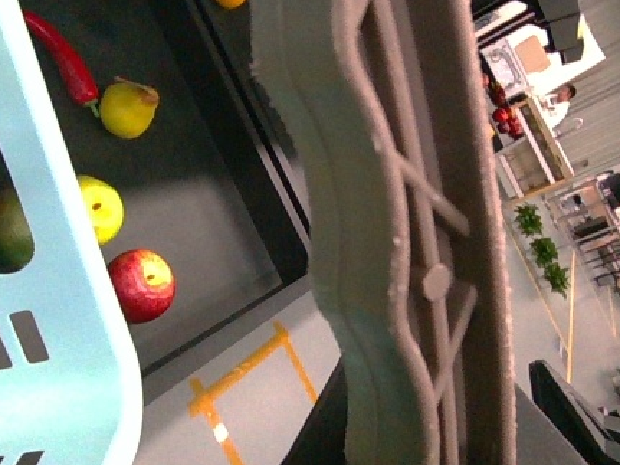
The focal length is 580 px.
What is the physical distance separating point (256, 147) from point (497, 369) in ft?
2.971

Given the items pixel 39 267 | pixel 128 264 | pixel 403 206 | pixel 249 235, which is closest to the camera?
pixel 403 206

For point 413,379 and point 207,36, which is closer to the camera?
point 413,379

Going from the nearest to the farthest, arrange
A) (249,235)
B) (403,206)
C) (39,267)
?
(403,206) → (39,267) → (249,235)

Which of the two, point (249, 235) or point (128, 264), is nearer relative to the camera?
point (128, 264)

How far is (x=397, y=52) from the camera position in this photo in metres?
0.063

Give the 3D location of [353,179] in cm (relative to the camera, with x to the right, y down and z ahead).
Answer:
(0.5, -0.6, 6.3)

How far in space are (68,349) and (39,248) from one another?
0.044m

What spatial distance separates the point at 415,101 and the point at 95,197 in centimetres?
61.2

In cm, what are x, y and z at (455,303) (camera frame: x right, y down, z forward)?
(1.7, 0.8, 6.6)

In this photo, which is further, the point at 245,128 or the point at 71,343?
the point at 245,128

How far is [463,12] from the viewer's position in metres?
0.061

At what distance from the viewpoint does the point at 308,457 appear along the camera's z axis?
6.9cm

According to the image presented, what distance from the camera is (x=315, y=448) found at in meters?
0.070

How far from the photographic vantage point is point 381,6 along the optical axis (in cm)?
6.2

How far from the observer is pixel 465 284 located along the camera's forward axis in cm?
6.6

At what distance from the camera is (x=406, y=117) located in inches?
2.49

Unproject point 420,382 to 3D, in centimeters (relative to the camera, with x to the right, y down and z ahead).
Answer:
(1.2, 1.6, 6.2)

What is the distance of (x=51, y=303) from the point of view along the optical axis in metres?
0.235

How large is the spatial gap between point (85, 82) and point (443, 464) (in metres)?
0.746

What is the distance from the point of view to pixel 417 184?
0.063 metres

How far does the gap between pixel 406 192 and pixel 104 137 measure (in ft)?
2.473
